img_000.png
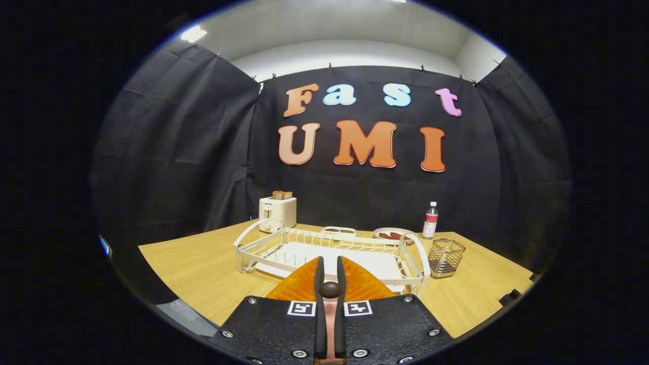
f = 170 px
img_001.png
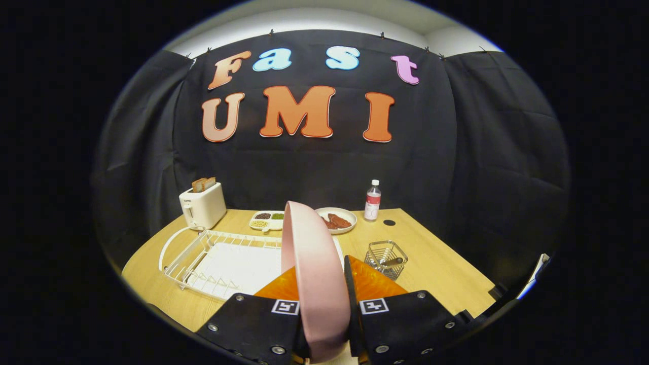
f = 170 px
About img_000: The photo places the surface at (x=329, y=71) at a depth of 100.8 centimetres.
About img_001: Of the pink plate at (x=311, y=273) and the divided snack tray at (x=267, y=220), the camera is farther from the divided snack tray.
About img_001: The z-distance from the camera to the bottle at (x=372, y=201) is 65.3 centimetres.
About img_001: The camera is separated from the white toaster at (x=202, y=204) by 47.3 centimetres.
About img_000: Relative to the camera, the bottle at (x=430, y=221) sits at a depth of 62.7 centimetres.
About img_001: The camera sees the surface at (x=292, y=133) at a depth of 73.9 centimetres.
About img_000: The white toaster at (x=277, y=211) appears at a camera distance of 64.6 centimetres.
